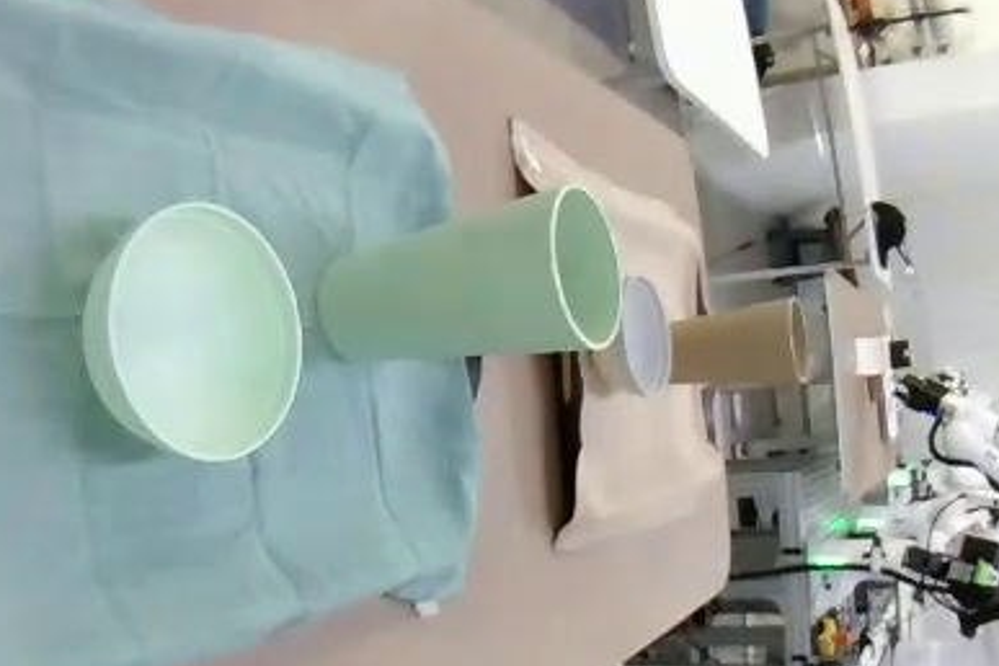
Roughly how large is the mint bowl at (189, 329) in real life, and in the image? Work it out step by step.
True size: about 12.4 cm
Edge pixels: (192, 202), (192, 458)
Size in the image = 458 - 202 = 256 px
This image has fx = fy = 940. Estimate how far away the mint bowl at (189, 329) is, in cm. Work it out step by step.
Depth = focal length * true size / size in the image = 940 * 12.4 / 256 = 45.5 cm
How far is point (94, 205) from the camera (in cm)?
44.8
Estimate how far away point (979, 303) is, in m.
3.677
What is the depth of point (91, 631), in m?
0.422
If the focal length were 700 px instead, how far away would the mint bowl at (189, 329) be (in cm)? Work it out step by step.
Depth = focal length * true size / size in the image = 700 * 12.4 / 256 = 33.9 cm
